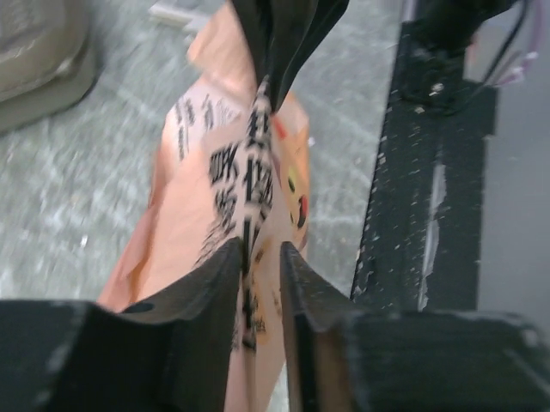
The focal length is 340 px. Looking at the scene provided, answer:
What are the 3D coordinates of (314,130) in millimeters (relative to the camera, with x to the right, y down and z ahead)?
(43, -84, 364)

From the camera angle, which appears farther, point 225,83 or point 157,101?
point 157,101

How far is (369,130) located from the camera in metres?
0.368

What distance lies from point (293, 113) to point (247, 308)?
0.503 ft

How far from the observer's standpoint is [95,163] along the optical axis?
13.33 inches

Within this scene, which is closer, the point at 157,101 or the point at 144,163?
the point at 144,163

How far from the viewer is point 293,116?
0.805 feet

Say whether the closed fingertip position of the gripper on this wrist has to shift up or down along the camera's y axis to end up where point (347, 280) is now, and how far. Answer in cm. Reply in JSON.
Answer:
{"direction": "down", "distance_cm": 5.1}

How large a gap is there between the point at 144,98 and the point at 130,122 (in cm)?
3.3

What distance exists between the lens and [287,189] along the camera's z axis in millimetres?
225

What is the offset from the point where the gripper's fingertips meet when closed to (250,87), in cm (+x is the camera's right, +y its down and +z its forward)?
(-1.0, -9.7, 7.2)

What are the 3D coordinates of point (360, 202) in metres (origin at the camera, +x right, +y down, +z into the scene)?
(0.088, -0.006, 0.343)

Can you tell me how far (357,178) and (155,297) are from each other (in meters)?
0.295

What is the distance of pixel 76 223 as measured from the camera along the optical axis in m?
0.319

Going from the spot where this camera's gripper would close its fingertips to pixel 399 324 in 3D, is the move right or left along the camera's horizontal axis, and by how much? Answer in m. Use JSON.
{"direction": "right", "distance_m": 0.018}

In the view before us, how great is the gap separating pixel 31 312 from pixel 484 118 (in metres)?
0.447

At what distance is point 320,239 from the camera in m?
0.328

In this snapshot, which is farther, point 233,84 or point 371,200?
point 371,200

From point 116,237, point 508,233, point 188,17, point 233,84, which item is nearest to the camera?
point 233,84

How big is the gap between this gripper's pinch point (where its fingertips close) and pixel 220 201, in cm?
3.9

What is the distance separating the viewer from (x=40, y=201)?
0.324 m

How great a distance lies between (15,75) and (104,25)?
15.1 cm

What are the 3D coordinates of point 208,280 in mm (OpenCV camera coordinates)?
(-19, 21, 99)

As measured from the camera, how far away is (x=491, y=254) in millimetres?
330

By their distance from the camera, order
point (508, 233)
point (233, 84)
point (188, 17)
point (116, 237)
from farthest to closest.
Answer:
point (188, 17)
point (508, 233)
point (116, 237)
point (233, 84)

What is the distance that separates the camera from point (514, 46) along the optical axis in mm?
413

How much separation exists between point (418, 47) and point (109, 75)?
1.176ft
